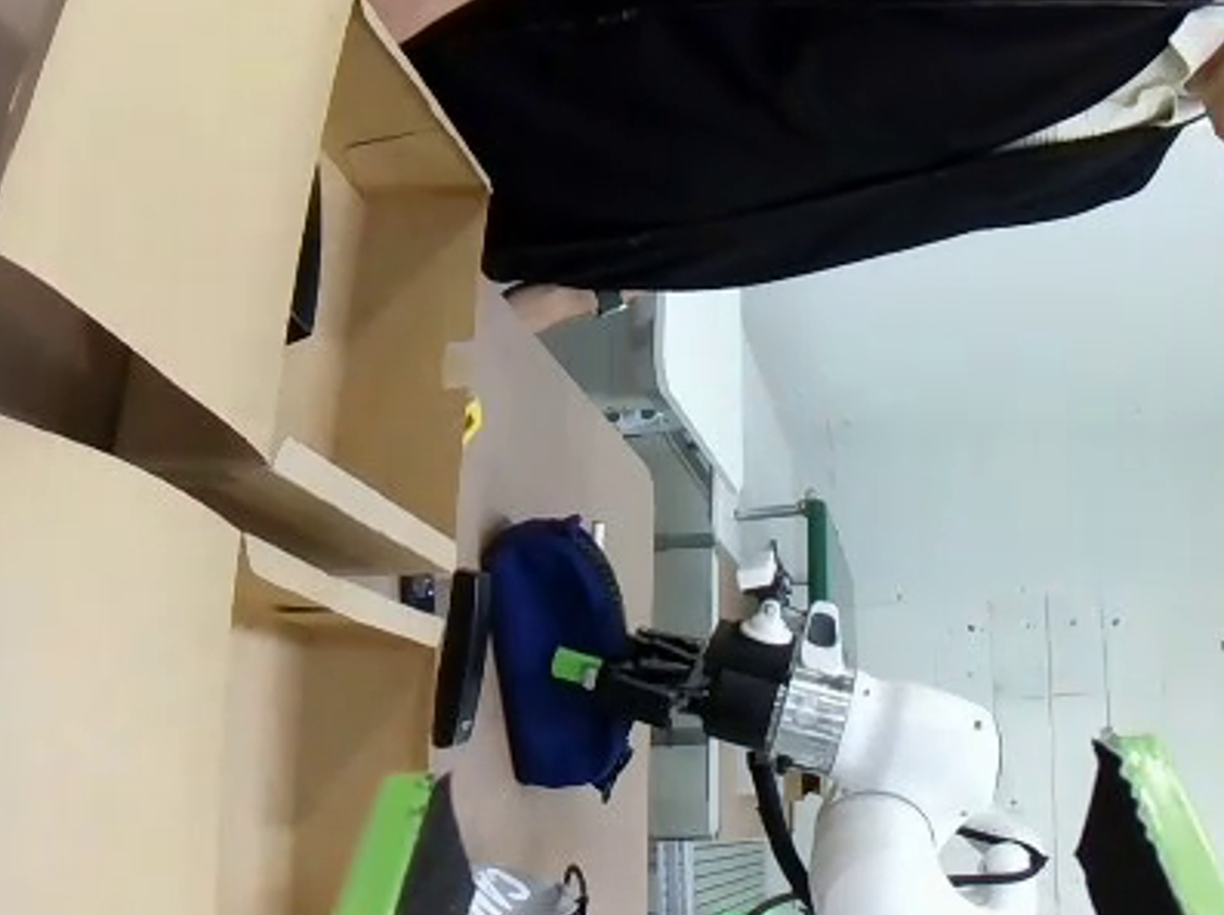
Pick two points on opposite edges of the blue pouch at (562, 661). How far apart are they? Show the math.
Actual span ≈ 21.6 cm
Edge pixels: (548, 518), (575, 784)
Span in the image = √((575 - 548)² + (784 - 518)²) = 267 px
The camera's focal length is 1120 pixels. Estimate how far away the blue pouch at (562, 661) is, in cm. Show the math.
Distance from the camera = focal length × actual span / span in the image = 1120 × 21.6 / 267 = 90.6 cm
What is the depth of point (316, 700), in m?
0.57
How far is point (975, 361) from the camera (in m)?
3.24
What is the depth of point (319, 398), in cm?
60.1
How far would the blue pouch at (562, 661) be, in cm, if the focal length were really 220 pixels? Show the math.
Distance from the camera = focal length × actual span / span in the image = 220 × 21.6 / 267 = 17.8 cm
